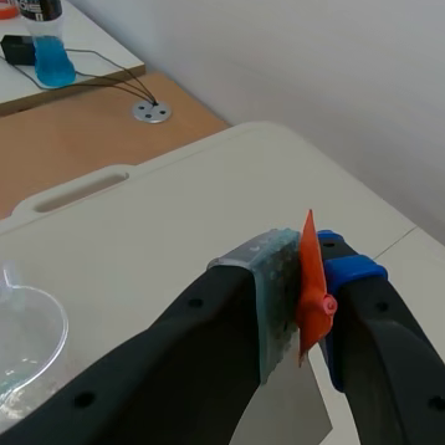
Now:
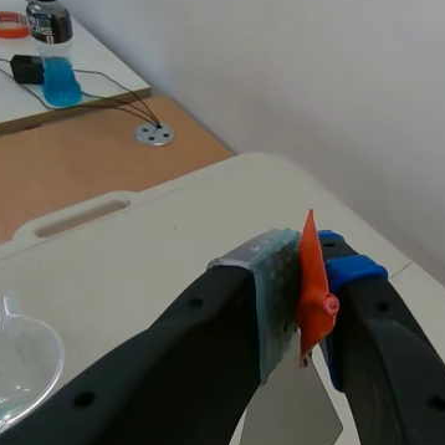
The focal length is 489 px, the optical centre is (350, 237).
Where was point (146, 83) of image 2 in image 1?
[140, 61]
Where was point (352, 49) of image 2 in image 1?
[347, 12]
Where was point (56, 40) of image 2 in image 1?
[45, 17]
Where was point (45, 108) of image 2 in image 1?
[39, 89]
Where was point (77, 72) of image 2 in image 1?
[70, 51]
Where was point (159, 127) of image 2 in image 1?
[155, 104]
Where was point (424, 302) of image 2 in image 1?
[429, 266]
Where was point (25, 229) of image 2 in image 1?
[24, 205]
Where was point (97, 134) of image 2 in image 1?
[93, 113]
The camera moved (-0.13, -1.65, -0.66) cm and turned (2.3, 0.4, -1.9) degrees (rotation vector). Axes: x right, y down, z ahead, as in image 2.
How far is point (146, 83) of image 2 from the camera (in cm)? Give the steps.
In image 1: (140, 61)
Lens distortion: small
Corrected for the turn = (140, 61) rotated by (-2.3, -0.4, 1.9) degrees = (144, 76)
Disparity in y = 76 - 83 = -7 px, too small to triangulate
Depth by eye ≈ 107.9 cm
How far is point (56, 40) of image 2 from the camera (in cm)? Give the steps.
In image 1: (45, 17)
Lens distortion: too large to triangulate
Depth by eye ≈ 87.2 cm
